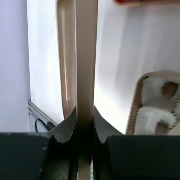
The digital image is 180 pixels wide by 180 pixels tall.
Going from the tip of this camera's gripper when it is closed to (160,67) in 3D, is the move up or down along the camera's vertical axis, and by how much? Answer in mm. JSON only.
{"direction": "up", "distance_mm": 56}

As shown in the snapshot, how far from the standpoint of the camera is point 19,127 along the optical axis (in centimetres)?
75.7

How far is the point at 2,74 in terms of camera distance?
624 mm

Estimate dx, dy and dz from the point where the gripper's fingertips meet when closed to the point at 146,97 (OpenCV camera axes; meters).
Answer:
(0.100, -0.006, 0.098)

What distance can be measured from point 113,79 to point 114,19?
0.12 metres

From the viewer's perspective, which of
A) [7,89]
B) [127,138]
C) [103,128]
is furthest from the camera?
[7,89]

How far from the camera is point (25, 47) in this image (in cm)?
65.5

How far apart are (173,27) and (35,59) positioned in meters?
0.51

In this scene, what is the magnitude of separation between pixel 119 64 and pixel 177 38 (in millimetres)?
113

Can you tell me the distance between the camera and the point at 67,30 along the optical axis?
0.799 feet

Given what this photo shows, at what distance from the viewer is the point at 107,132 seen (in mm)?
81

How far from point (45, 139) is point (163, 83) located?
230mm

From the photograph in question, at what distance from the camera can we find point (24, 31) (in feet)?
2.07

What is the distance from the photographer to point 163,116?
246 mm

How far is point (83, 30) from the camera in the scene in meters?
0.08

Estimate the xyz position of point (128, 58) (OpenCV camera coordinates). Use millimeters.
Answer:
(75, -61, 286)

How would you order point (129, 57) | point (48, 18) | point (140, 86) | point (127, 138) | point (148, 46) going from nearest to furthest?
1. point (127, 138)
2. point (140, 86)
3. point (148, 46)
4. point (129, 57)
5. point (48, 18)

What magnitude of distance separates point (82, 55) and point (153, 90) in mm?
195

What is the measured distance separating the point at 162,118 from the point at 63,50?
20.9 cm

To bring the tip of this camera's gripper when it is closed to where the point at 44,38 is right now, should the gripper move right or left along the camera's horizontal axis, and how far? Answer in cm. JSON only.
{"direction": "left", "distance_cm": 15.5}

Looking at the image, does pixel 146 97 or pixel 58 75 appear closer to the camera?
pixel 146 97

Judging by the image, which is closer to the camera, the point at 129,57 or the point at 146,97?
the point at 146,97

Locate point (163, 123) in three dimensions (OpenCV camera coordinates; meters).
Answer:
(0.124, 0.056, 0.248)

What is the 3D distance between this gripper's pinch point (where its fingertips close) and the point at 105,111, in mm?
214

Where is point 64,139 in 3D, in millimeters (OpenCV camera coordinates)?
(-12, 23, 67)

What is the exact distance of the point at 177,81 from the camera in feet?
0.59

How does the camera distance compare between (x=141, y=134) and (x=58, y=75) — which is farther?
(x=58, y=75)
